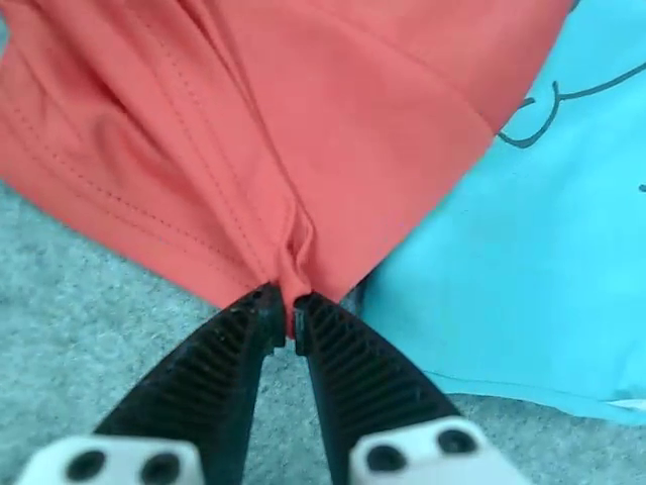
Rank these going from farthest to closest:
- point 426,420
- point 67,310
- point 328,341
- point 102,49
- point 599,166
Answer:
point 599,166 → point 67,310 → point 102,49 → point 328,341 → point 426,420

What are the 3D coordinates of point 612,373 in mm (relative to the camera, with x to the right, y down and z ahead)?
(122, 57, 191)

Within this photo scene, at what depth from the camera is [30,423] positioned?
15.7 cm

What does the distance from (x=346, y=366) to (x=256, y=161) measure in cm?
7.1

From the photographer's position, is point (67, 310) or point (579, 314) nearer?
point (67, 310)

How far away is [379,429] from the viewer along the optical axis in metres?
0.083

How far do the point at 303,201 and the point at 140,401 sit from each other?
7.9cm

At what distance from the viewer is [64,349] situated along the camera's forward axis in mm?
154

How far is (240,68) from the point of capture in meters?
0.137

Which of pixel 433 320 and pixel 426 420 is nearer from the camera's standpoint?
pixel 426 420

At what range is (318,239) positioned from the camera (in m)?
0.147

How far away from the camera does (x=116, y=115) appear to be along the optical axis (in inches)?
5.32

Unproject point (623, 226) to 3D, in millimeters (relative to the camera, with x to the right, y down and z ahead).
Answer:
(120, -4, 180)

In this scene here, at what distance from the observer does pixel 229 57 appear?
13.5 centimetres

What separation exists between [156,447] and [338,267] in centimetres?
8.5

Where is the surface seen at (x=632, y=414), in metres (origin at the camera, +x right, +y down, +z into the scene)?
(0.133, 0.075, 0.192)

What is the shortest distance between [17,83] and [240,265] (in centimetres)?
8.2

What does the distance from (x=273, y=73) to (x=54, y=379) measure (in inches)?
4.92

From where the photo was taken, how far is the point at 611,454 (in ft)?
0.787

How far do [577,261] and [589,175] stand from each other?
3.3 centimetres

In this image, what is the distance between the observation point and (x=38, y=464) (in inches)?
2.76

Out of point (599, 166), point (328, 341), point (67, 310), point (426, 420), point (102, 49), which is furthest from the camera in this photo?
point (599, 166)

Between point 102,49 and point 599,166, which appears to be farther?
point 599,166
